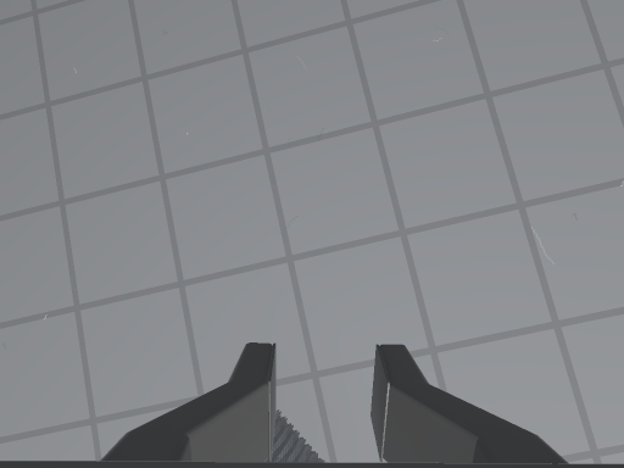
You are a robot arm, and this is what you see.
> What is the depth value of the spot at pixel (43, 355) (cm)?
18.1 cm
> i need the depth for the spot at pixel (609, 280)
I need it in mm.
161 mm
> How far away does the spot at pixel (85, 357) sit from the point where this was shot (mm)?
179 mm
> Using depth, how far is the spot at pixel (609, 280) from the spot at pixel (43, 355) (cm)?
24.7 cm
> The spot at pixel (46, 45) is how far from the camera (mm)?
198 mm
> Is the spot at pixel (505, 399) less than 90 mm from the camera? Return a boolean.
false
